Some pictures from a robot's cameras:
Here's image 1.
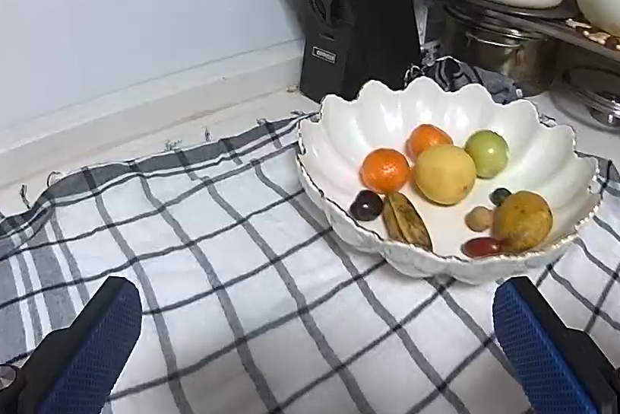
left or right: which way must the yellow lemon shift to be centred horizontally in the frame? Left
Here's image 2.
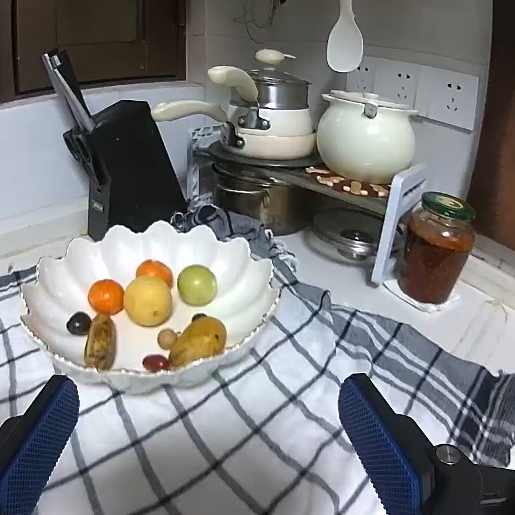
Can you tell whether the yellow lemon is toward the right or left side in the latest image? Left
